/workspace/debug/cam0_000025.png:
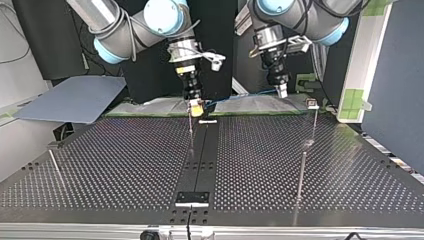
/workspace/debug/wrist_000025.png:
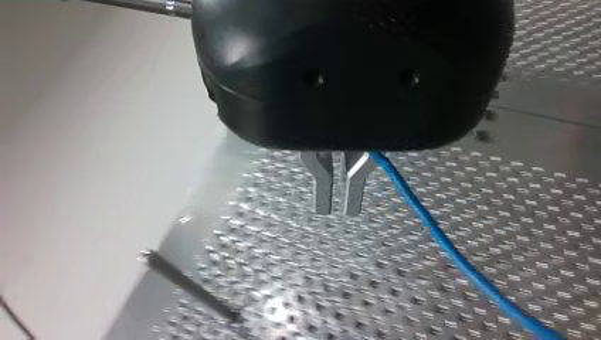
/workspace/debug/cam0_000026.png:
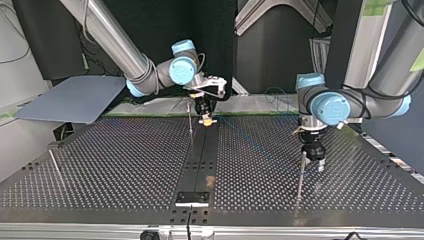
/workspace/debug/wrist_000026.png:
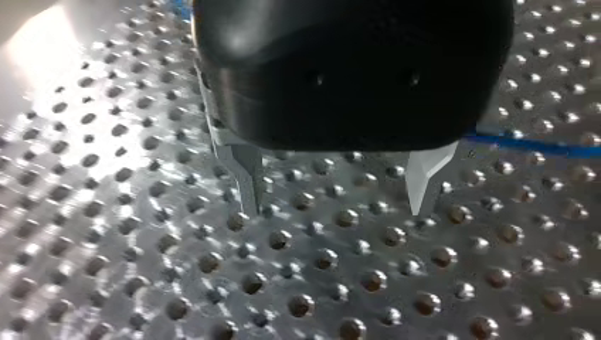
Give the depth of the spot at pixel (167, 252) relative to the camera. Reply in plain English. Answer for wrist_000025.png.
I'd say 0.468 m.

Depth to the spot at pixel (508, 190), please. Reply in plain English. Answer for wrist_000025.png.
I'd estimate 0.428 m.

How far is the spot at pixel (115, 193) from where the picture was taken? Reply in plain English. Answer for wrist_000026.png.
Looks like 0.192 m.

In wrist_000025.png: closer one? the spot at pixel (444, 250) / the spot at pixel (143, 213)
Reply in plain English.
The spot at pixel (444, 250) is closer.

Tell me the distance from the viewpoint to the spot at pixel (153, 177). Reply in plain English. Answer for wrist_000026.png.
Close to 0.195 m.

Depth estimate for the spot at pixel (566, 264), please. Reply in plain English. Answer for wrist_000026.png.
0.160 m, roughly.

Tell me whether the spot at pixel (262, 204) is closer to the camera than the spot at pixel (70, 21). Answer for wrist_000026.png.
yes

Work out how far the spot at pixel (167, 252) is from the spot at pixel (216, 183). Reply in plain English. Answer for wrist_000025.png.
Best guess: 0.094 m.

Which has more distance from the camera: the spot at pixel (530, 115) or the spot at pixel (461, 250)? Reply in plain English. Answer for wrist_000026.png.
Looks like the spot at pixel (530, 115).

